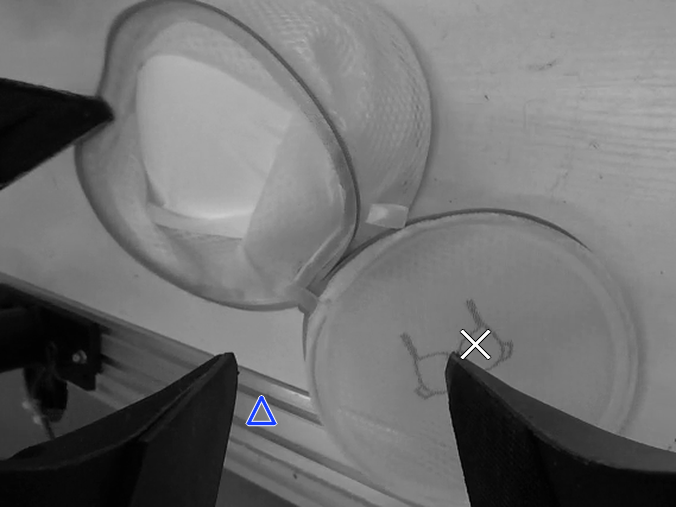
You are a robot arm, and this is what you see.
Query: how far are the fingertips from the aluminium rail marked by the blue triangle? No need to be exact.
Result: About 230 mm.
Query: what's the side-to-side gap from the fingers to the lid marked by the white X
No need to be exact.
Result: Right by 77 mm.
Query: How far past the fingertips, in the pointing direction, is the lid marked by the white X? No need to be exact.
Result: About 65 mm.
